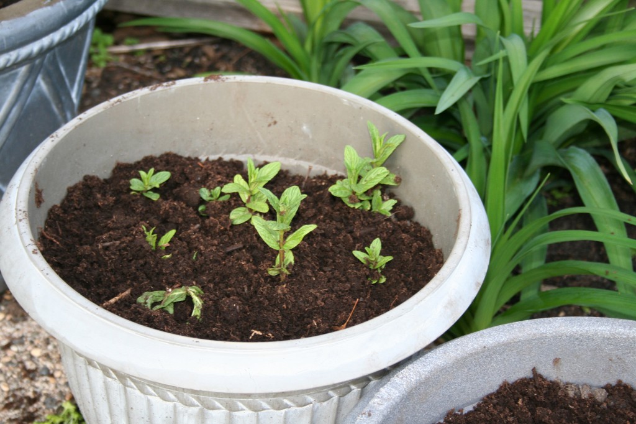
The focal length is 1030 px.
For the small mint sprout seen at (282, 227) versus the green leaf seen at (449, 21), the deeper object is the green leaf.
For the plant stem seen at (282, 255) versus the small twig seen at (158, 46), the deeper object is the small twig.
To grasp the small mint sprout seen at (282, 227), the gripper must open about 5.7 cm.
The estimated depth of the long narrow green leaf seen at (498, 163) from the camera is 108.8 cm.
